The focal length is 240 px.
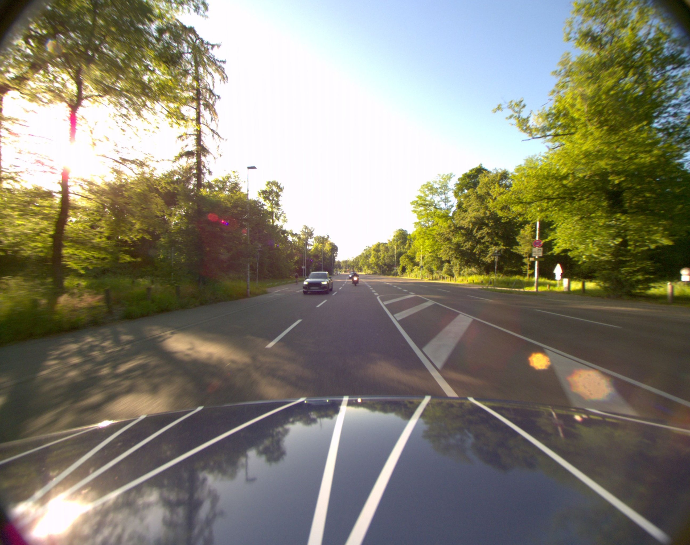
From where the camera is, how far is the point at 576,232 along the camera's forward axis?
579 inches

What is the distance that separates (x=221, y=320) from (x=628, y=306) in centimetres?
1701

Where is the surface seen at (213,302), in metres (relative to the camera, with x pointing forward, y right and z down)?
(12.62, -6.94, 1.41)

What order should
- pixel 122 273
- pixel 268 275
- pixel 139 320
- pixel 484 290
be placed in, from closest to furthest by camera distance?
pixel 139 320 < pixel 484 290 < pixel 122 273 < pixel 268 275

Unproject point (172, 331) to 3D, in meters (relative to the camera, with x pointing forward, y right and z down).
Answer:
(7.10, -5.09, 1.64)

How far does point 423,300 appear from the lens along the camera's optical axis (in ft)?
44.8

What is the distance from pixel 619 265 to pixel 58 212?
25.6m

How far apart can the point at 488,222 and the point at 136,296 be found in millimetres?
40956

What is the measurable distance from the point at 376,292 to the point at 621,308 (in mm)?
12567

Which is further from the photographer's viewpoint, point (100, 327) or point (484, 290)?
point (484, 290)

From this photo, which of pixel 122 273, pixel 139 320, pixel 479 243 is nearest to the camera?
pixel 139 320

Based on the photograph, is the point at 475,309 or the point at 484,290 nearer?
the point at 475,309

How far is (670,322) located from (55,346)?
16.8m

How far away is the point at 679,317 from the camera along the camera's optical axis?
8147mm

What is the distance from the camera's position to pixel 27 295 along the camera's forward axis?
19.0 feet

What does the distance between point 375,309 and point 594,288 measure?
16221 mm

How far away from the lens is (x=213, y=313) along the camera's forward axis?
10152 millimetres

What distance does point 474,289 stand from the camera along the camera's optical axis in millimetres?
20869

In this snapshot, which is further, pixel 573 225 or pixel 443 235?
pixel 443 235

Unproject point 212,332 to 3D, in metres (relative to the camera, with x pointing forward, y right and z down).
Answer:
(6.89, -3.80, 1.63)

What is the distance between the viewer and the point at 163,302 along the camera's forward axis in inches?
373

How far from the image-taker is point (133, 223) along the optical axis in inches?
432

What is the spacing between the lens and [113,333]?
676 centimetres
